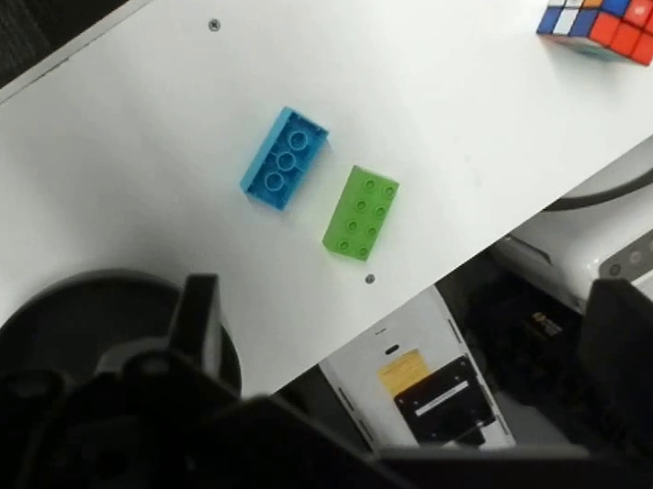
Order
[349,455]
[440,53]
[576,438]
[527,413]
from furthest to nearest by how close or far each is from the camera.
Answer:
[527,413] > [576,438] > [440,53] > [349,455]

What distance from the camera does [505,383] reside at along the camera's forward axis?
1379 mm

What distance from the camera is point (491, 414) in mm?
1190

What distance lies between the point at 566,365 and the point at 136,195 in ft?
3.143

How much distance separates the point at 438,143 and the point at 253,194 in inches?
5.87

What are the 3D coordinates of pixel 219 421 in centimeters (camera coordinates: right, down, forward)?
(-1.5, 2.4, 9.0)

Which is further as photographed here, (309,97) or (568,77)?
(568,77)

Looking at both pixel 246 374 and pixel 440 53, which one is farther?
pixel 246 374

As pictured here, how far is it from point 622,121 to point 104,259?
41.7 cm

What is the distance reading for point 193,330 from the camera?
127 millimetres

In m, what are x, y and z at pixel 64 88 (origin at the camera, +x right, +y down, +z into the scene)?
(-0.168, -0.100, 0.424)

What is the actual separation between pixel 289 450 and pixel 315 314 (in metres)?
0.450

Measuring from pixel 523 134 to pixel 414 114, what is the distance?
95 millimetres

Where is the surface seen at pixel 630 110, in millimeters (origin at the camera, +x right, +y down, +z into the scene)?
(240, -106, 558)

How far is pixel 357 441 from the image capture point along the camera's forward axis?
4.121 ft

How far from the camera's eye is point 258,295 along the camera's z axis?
1.687ft

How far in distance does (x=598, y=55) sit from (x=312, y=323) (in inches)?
11.52

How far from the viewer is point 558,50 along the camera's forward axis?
522mm

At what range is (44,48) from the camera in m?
1.199

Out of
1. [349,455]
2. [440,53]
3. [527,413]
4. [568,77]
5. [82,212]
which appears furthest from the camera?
[527,413]

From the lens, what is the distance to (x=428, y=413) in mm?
1149

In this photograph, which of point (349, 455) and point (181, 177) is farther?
point (181, 177)

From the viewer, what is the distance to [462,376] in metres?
1.145
